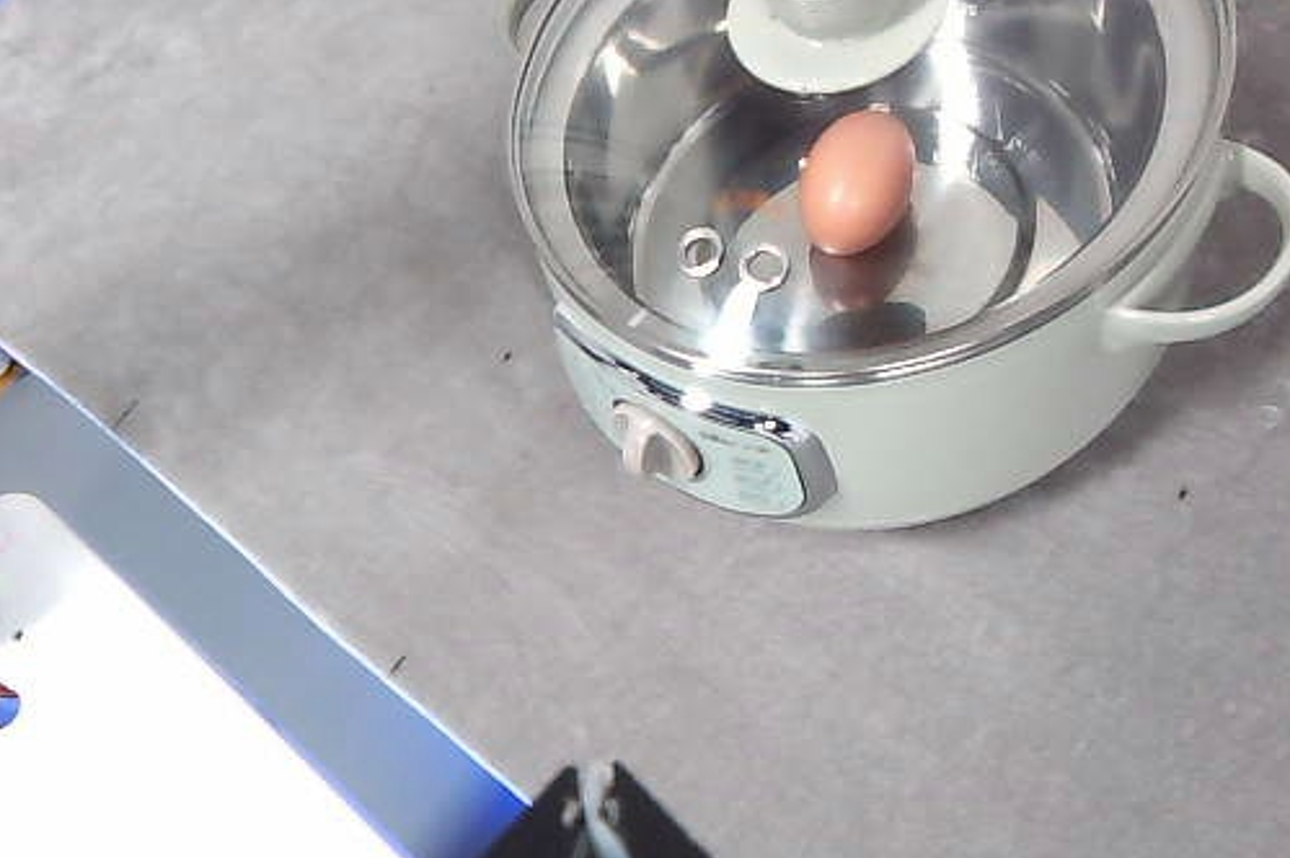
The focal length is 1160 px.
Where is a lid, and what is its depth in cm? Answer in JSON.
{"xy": [1040, 164], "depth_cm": 46.3}
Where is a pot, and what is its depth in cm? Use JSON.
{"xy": [962, 445], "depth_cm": 39.6}
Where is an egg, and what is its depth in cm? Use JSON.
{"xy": [859, 184], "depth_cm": 44.0}
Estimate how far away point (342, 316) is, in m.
0.601
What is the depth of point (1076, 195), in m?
0.448
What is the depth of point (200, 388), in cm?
60.8
